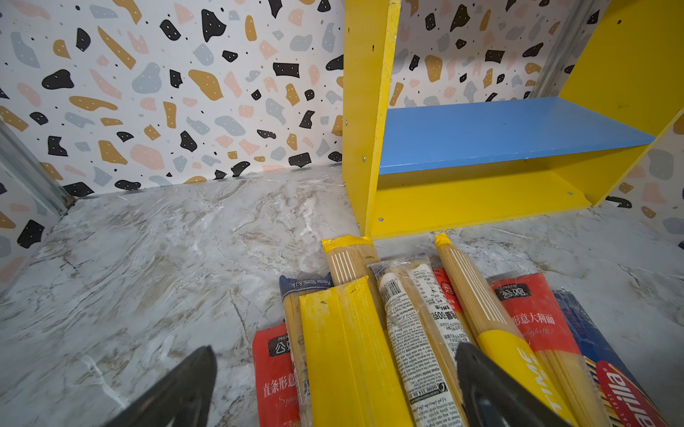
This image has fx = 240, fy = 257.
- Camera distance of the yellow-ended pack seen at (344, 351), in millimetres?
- About 236 mm.
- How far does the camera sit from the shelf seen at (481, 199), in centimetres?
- Estimated at 50.3 cm.
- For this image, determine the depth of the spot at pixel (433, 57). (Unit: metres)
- 0.550 m from the camera.
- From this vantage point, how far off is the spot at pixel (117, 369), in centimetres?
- Maybe 29.4 cm.
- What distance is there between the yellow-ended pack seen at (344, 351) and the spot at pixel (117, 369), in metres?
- Just about 0.288 m.
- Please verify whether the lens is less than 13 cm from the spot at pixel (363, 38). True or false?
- False
